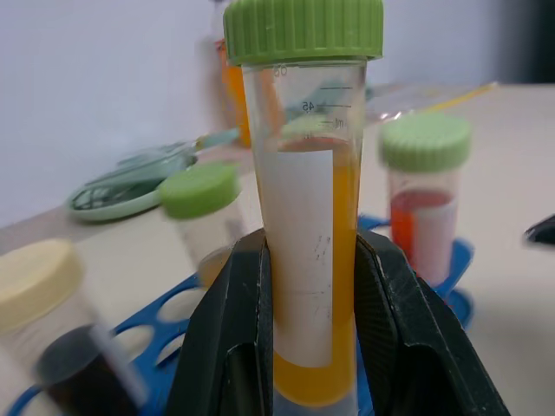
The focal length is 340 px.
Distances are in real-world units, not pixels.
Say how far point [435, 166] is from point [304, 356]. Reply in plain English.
The vector from point [435, 166] to point [304, 356] has a length of 3.5 in.
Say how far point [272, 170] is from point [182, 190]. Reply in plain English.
The vector from point [272, 170] to point [182, 190] has a length of 3.3 in.
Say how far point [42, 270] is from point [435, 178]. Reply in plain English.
The vector from point [42, 270] to point [435, 178] has a length of 5.8 in.
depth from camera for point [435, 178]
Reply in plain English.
From the viewpoint of this photo, point [435, 178] is 5.4 in away.
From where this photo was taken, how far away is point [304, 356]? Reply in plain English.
Point [304, 356] has a depth from the camera of 3.6 in.
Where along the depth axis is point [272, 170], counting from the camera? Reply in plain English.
Point [272, 170] is at a depth of 3.0 in.
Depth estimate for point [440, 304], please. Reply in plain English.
The range from the camera to point [440, 304] is 2.5 in.
